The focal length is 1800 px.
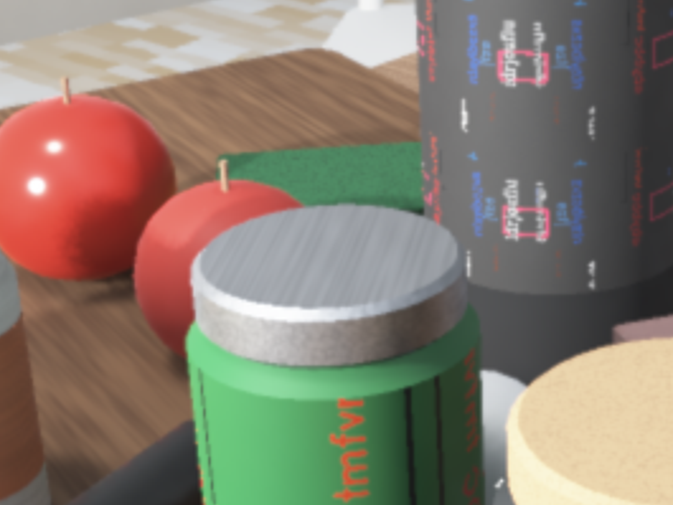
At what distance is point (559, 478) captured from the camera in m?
0.328

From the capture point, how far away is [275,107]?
2.861 feet

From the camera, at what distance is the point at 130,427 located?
588mm

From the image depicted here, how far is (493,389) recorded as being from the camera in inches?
19.25

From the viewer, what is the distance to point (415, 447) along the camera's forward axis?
0.409 meters

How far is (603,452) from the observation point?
334 millimetres

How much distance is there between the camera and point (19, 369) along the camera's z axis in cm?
51.8
